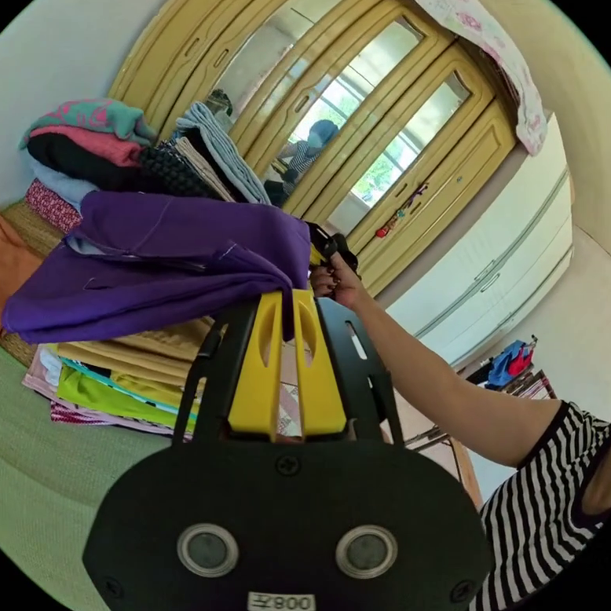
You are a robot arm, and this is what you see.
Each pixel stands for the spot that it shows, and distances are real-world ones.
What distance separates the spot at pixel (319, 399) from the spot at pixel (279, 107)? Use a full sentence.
The distance from the spot at pixel (319, 399) to the spot at pixel (279, 107) is 1.044 meters.

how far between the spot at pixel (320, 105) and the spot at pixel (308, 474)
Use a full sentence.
The segment joining the spot at pixel (320, 105) and the spot at pixel (308, 474) has a length of 1.087 meters.

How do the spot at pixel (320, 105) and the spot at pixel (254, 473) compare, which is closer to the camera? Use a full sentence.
In the comparison between the spot at pixel (320, 105) and the spot at pixel (254, 473), the closer to the camera is the spot at pixel (254, 473).

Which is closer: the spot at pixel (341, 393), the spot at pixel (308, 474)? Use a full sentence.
Out of the spot at pixel (341, 393) and the spot at pixel (308, 474), closest to the camera is the spot at pixel (308, 474).

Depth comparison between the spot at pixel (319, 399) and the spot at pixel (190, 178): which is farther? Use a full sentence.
Depth comparison of the spot at pixel (319, 399) and the spot at pixel (190, 178): the farther is the spot at pixel (190, 178).

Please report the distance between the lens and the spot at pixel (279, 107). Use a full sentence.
The camera is separated from the spot at pixel (279, 107) by 0.678 meters.

